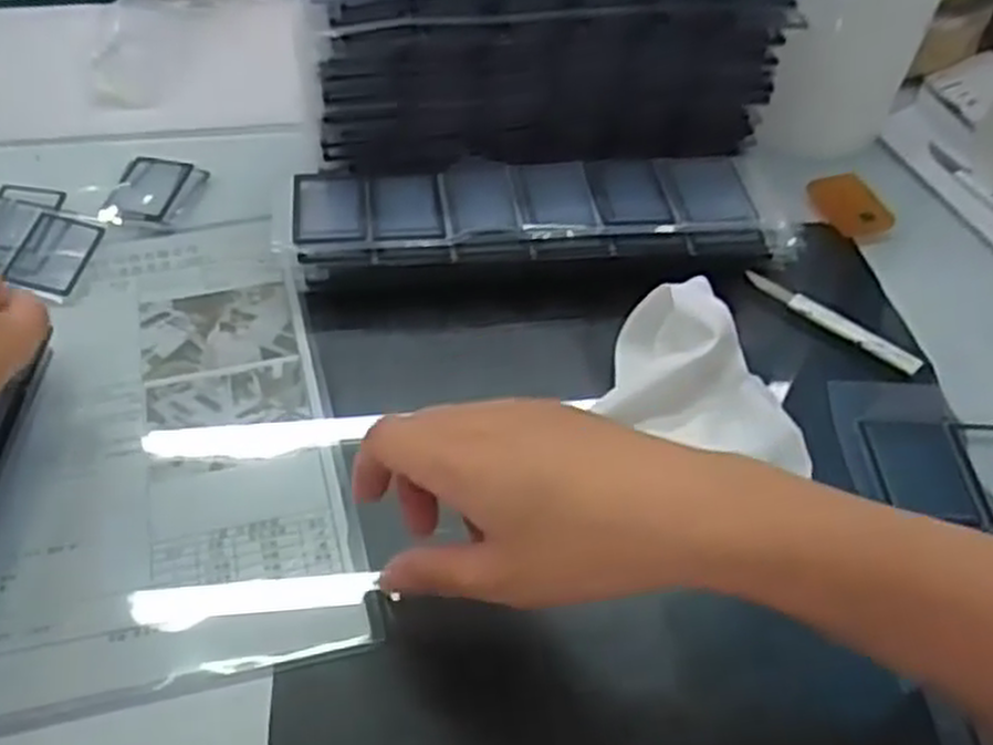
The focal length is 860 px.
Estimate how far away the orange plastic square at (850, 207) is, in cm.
56.9
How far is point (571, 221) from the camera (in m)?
0.52
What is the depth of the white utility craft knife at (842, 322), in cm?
50.1
